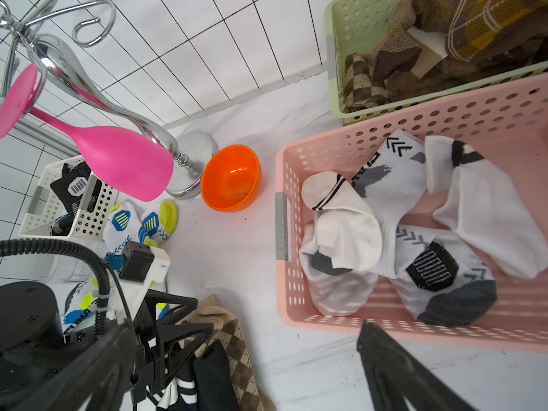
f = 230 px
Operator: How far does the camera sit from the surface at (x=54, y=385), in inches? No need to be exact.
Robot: 2 inches.
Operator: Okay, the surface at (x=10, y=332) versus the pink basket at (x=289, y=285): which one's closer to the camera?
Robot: The surface at (x=10, y=332).
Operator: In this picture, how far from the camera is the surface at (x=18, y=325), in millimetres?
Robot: 155 millimetres.
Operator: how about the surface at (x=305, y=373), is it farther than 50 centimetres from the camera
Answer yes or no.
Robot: No.
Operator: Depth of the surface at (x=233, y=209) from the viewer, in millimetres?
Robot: 348 millimetres.
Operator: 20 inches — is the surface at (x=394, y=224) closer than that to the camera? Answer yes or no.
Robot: Yes.
